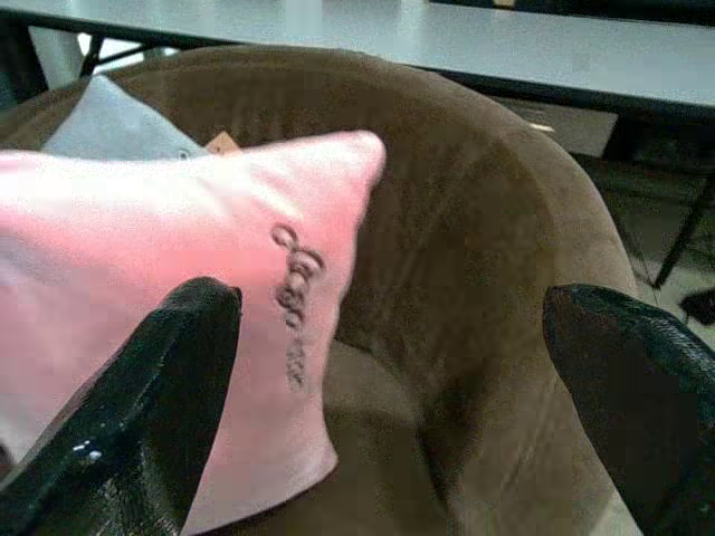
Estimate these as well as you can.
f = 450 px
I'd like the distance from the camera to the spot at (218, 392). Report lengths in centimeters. 9.0 centimeters
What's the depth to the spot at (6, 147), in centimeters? 57.4 centimeters
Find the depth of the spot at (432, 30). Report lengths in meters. 0.875 meters
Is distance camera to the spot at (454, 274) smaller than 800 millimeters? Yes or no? yes
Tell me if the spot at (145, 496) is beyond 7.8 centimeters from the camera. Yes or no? no
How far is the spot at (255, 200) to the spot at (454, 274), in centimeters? 26.5 centimeters
